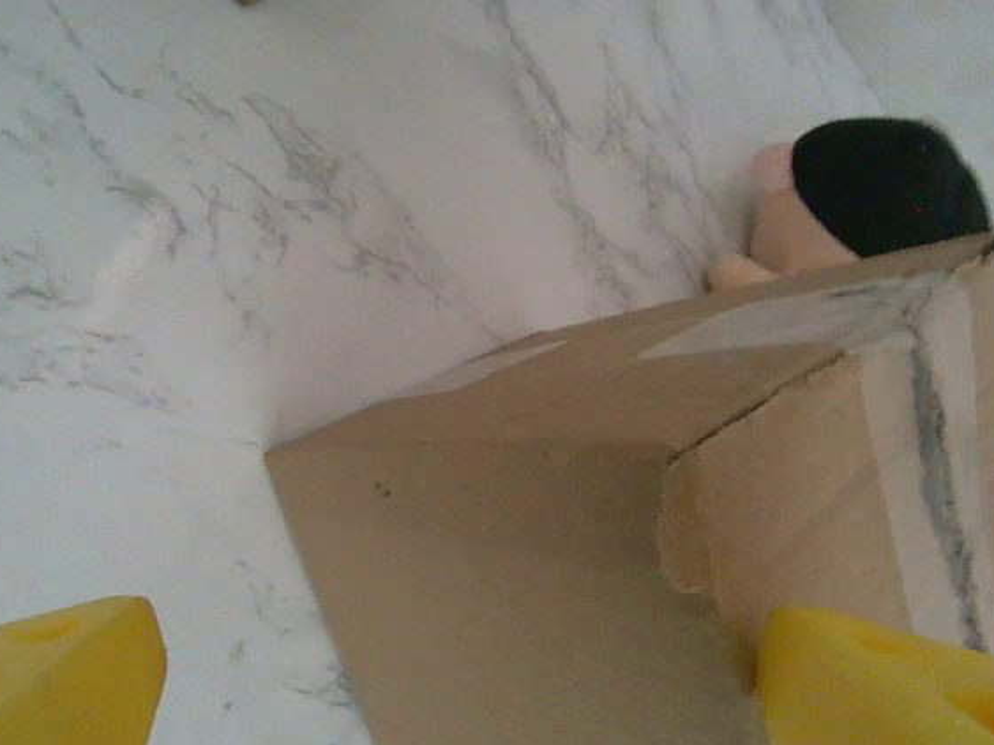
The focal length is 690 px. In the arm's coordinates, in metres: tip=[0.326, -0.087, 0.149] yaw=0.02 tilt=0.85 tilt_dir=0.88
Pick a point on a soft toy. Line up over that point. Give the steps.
Soft toy: pixel (869, 177)
Spot straight below the gripper: (186, 550)
Error right in the picture ≈ 0.281 m
Error up in the picture ≈ 0.165 m
Picture right, in the arm's axes = (cos(yaw), sin(yaw)) = (cos(0.02), sin(0.02)) = (1.000, 0.020)
Picture up, in the arm's axes = (-sin(yaw), cos(yaw)) = (-0.020, 1.000)
Move = error right × picture right + error up × picture up = 0.281 × (1.000, 0.020) + 0.165 × (-0.020, 1.000) = (0.278, 0.171) m
Target = tip + move = (0.326, -0.087) + (0.278, 0.171) = (0.604, 0.084) m
Length of the move = √(0.278² + 0.171²) = 0.326 m
Lined up before the move (within 0.02 m)? 0.326 ≥ 0.02, so no
